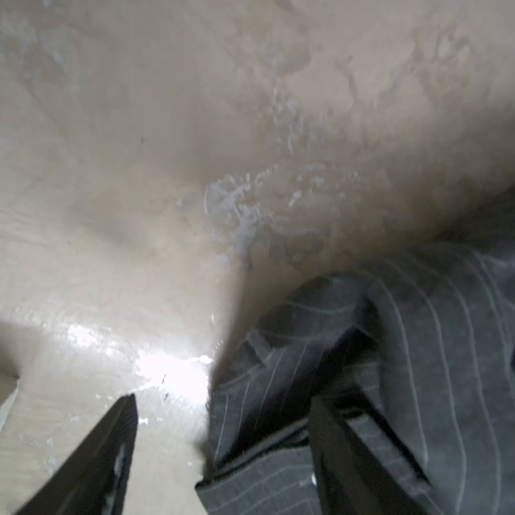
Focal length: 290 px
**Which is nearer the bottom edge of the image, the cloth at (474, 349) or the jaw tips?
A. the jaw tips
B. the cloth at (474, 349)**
A

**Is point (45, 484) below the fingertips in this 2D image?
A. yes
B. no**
A

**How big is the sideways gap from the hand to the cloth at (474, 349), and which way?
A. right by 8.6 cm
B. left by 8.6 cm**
A

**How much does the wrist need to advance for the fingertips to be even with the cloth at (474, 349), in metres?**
0.010 m

